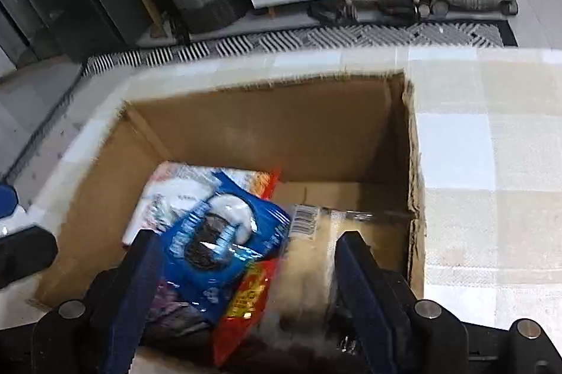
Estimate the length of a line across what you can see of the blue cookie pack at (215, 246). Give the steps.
Actual size: about 7.6 cm
Edge pixels: (178, 291), (257, 197)
Size in the image = sqrt((257 - 178)^2 + (291 - 197)^2) = 123 px
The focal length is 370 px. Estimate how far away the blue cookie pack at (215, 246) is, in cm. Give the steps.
Depth = focal length * actual size / size in the image = 370 * 7.6 / 123 = 22.9 cm
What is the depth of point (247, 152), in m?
0.30
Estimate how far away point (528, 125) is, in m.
0.26
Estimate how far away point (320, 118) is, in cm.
24.5
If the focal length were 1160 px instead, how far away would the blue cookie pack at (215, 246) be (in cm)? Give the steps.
Depth = focal length * actual size / size in the image = 1160 * 7.6 / 123 = 71.7 cm
